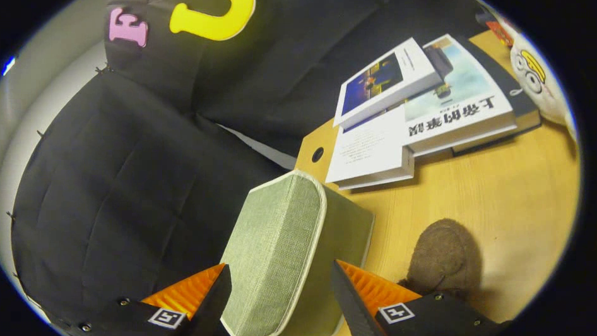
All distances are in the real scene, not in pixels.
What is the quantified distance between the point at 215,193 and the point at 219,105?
1.537 ft

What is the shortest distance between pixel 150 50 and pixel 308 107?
756 millimetres

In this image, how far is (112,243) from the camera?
1.867ft

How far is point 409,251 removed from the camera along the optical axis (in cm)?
22.7

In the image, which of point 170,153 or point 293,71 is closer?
point 293,71

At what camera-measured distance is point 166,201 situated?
2.575 feet

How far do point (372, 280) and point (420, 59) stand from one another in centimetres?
35.3

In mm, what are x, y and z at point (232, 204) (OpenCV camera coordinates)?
(-311, 199, 930)

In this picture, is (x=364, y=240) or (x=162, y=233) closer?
(x=364, y=240)

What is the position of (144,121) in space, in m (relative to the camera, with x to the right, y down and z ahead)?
(-0.798, -0.302, 0.844)

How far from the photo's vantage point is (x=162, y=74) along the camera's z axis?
0.715 metres

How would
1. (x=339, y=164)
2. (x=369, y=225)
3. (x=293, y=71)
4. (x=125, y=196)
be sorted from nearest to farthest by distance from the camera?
(x=369, y=225)
(x=339, y=164)
(x=293, y=71)
(x=125, y=196)

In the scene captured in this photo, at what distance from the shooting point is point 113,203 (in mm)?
642

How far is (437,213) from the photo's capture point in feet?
0.734

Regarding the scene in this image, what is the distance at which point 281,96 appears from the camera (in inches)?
27.93

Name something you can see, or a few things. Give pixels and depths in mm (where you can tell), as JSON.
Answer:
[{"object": "green fabric storage box", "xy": [286, 251], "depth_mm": 234}, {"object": "wooden table", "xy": [500, 199]}]

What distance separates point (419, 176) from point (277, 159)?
2.902 feet

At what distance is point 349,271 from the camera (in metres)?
0.115
